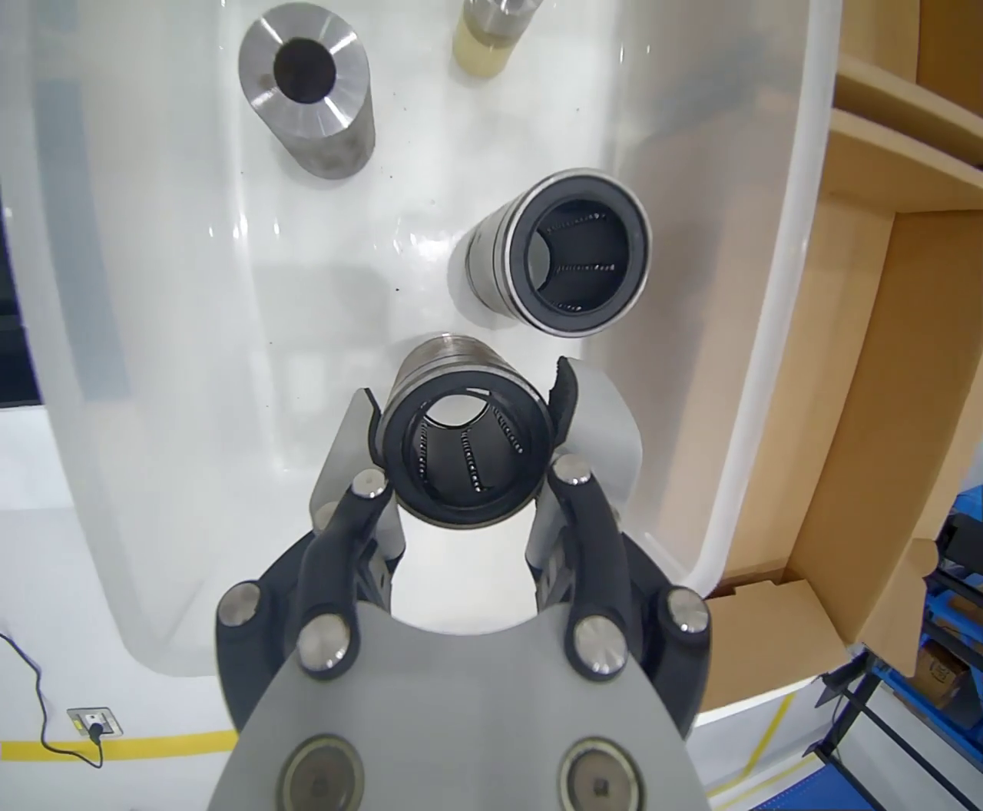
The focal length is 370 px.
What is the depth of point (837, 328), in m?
0.23
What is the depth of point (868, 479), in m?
0.24
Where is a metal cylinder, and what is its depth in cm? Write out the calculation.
Position in the image: (302, 60)
Endpoints: (269, 127), (363, 48)
Size in pixels = √((363 - 269)² + (127 - 48)²) = 123 px
Physical size ≈ 3.7 cm
Distance from the camera = focal length × physical size / size in pixels = 370 × 3.7 / 123 = 11.1 cm
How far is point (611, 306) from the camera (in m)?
0.12
